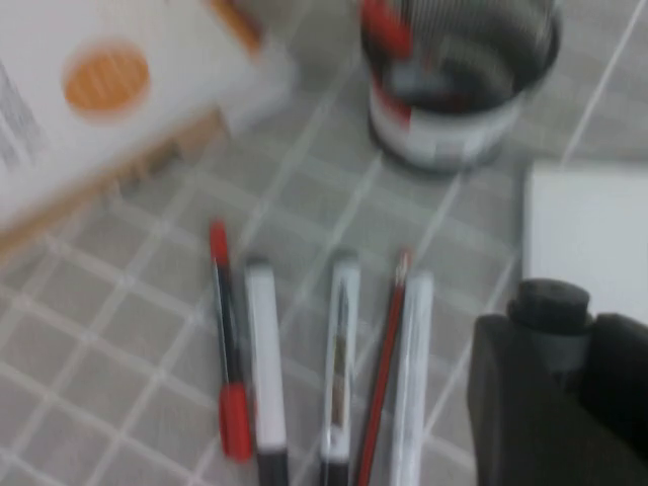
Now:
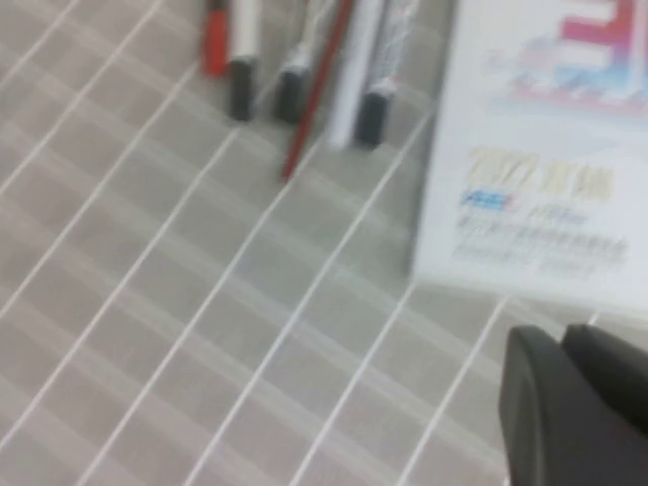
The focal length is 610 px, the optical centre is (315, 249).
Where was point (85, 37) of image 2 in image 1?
[81, 419]
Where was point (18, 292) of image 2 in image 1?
out of view
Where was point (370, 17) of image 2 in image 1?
[418, 373]
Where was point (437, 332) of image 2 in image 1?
out of view
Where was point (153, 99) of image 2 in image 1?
out of view
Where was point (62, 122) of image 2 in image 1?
out of view
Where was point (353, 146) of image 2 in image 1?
out of view
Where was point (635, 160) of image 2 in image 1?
out of view
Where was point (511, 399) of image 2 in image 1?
on the gripper
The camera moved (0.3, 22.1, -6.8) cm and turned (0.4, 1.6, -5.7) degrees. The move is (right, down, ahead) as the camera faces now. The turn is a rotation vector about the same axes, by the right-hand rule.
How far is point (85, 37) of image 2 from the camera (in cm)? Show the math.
Match in image 1: (81, 419)
Lens distortion: small
With the camera's turn undone = (81, 419) rotated by (-0.4, -1.6, 5.7) degrees = (45, 400)
Disparity in y = 400 - 37 = 363 px
Pixels from centre = 400 - 249 = 151 px
Depth = (focal length * move down - pixels from centre * move ahead) / disparity = (610 * 22.1 - 151 * (-6.8)) / 363 = (13481 - (-1026.8)) / 363 = 14507.8 / 363 = 40.0 cm
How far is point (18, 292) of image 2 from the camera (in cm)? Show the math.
Match in image 1: out of view, so can't triangulate
Depth by eye ≈ 36.2 cm
